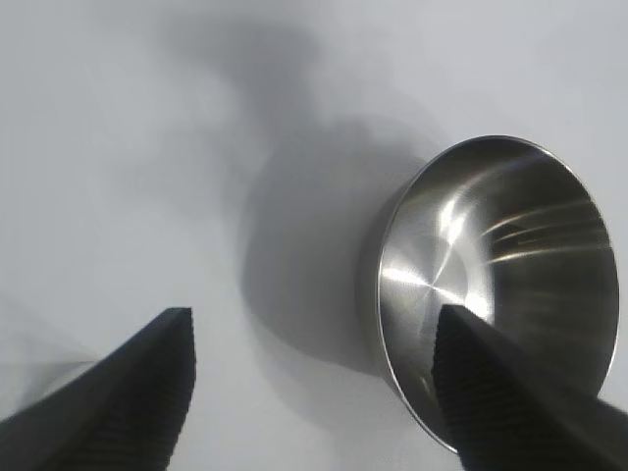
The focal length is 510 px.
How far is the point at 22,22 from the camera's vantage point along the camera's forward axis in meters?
0.284

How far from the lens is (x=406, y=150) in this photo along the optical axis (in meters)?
0.384

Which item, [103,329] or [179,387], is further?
[103,329]

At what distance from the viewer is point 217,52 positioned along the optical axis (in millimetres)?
329

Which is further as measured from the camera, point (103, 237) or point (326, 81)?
point (326, 81)

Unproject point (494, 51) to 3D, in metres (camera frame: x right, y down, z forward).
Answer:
(0.147, -0.145, 0.426)

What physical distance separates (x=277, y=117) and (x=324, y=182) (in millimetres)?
54

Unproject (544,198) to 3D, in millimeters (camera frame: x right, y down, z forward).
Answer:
(144, -17, 326)

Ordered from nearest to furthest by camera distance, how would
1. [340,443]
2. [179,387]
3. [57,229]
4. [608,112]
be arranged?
[179,387] → [57,229] → [340,443] → [608,112]

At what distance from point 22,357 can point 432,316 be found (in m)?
0.251

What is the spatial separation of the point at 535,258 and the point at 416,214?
3.32 inches

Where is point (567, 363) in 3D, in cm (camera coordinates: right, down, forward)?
(15.5, 8.5, 31.9)

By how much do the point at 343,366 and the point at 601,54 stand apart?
0.379 meters

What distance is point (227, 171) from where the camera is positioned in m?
0.327

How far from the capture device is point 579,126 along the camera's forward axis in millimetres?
463

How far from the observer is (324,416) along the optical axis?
13.65 inches

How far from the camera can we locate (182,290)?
30.9 centimetres

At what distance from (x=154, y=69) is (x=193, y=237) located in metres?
0.105

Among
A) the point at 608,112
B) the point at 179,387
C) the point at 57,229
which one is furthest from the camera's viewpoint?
the point at 608,112

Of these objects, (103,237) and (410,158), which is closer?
(103,237)

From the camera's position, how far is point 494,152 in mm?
300

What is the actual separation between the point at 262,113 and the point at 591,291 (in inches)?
9.36

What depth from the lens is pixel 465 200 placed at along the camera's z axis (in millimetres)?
351
